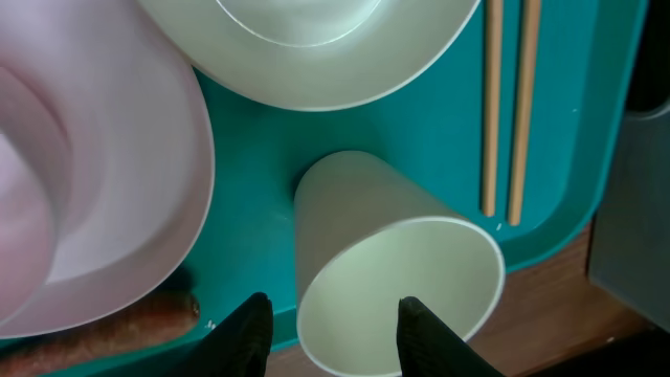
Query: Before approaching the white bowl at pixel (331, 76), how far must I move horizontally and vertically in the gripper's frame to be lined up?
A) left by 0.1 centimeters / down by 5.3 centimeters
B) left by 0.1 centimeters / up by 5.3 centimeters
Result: B) left by 0.1 centimeters / up by 5.3 centimeters
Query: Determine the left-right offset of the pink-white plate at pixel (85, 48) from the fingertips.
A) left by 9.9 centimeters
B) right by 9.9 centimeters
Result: A) left by 9.9 centimeters
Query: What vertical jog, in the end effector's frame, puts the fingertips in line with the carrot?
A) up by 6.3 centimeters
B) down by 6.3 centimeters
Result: B) down by 6.3 centimeters
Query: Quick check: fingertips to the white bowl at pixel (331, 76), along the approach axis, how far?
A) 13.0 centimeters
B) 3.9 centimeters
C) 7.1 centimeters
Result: C) 7.1 centimeters
